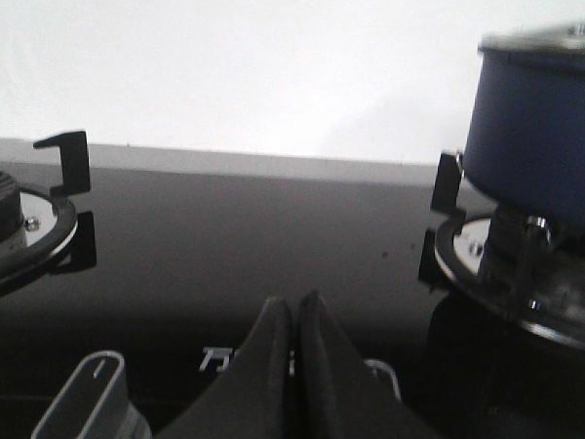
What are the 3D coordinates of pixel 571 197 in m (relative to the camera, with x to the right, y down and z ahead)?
(0.144, -0.011, 0.249)

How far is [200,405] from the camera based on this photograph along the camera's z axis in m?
0.07

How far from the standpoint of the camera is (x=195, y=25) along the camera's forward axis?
0.51 meters

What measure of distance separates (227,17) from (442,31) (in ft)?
0.76

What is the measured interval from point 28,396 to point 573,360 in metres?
0.27

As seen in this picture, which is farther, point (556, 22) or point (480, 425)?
point (556, 22)

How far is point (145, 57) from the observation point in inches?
20.60

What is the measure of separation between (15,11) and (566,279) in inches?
22.16

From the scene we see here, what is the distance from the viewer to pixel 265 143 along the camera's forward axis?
568mm

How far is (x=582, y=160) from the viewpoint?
9.46 inches

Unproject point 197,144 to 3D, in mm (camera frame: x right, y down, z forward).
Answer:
(-113, -89, 568)

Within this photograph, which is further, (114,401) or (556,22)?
(556,22)

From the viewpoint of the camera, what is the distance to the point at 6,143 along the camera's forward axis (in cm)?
54.6

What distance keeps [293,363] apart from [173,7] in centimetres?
48.6

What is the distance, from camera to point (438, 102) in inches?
21.47

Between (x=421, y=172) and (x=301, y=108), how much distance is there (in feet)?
0.51

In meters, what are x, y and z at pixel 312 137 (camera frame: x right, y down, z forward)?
(0.024, -0.097, 0.563)

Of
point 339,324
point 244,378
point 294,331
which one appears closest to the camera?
point 244,378

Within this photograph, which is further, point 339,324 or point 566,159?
point 339,324

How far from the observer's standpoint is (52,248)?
321 millimetres

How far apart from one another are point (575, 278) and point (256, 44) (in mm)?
385

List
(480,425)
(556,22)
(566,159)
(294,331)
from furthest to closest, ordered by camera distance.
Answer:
(556,22), (566,159), (480,425), (294,331)

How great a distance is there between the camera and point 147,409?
8.41 inches
